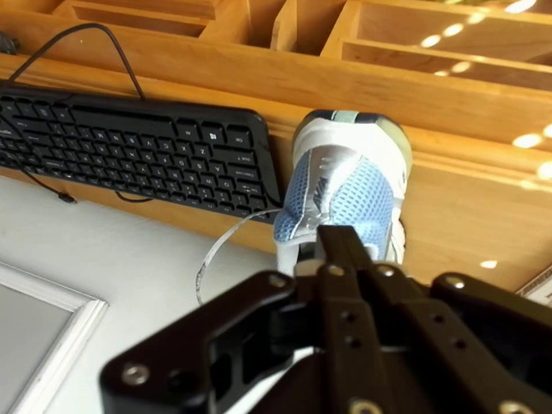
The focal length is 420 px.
Query: Checking: how far is the point at (276, 370) from my camera right now? No need to be exact. Tell me briefly.
Result: 119 mm from the camera.
Query: From this vantage point, how far off is the point at (375, 249)? No need to be exact. Tell me briefly.
Result: 281 mm.
Query: depth from camera for the point at (241, 88)
No need to be exact. Tell me briefly.
Result: About 377 mm from the camera.
Query: Find the depth of the point at (226, 340). No need to be exact. Tell me briefly.
Result: 98 mm from the camera.
